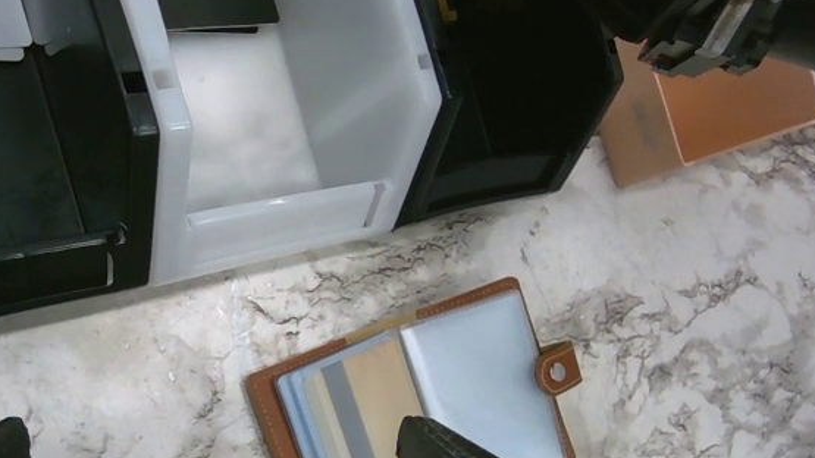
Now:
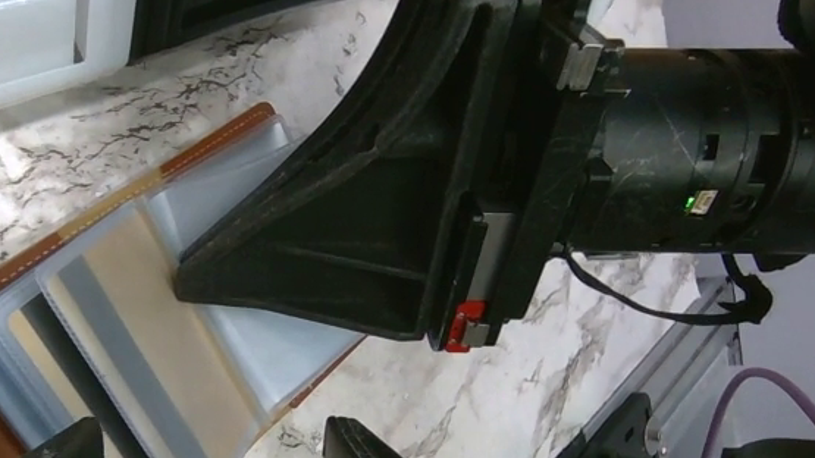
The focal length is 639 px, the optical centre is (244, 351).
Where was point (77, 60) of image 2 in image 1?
[364, 226]
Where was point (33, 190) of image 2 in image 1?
[319, 297]
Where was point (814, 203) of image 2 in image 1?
moved
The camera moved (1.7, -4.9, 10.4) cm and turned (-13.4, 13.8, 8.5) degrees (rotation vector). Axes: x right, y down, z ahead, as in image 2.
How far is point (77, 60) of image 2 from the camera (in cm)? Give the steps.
In image 1: (364, 226)
Lens distortion: small
Without the rotation = (364, 226) rotated by (13.4, -13.8, -8.5) degrees = (179, 57)
Shift in x = 179 - 77 = 102 px
Pixels from centre = 179 - 244 = -65 px
Depth = (focal length × move right - pixels from centre × move ahead) / shift = (639 × 1.7 - (-65) × 10.4) / 102 = (1086.3 - (-676)) / 102 = 1762.3 / 102 = 17.3 cm
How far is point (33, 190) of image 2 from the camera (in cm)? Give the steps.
In image 1: (319, 297)
Lens distortion: small
Without the rotation = (319, 297) rotated by (13.4, -13.8, -8.5) degrees = (143, 141)
Shift in x = 143 - 33 = 110 px
Pixels from centre = 143 - 244 = -101 px
Depth = (focal length × move right - pixels from centre × move ahead) / shift = (639 × 1.7 - (-101) × 10.4) / 110 = (1086.3 - (-1050.4)) / 110 = 2136.7 / 110 = 19.4 cm
